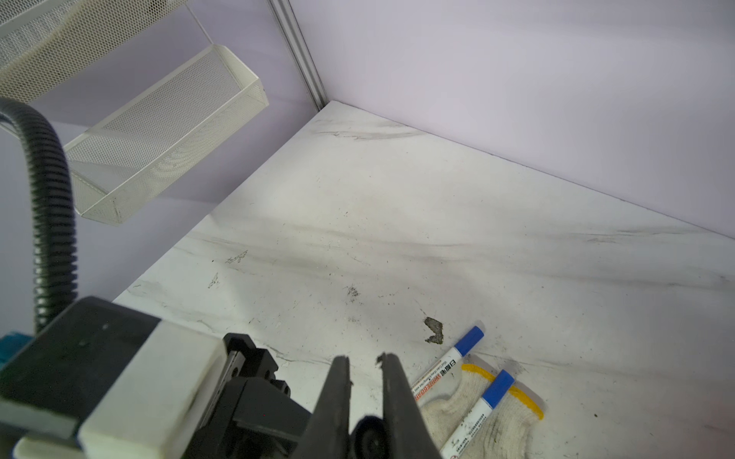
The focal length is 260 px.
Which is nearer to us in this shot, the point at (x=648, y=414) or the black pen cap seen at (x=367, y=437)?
The black pen cap seen at (x=367, y=437)
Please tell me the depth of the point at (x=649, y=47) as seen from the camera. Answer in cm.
22.5 cm
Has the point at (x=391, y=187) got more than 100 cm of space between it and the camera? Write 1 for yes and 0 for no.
0
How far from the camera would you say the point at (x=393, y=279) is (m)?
0.367 m
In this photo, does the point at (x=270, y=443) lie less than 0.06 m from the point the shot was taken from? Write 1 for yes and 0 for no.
0
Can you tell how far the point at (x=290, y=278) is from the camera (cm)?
42.2 cm
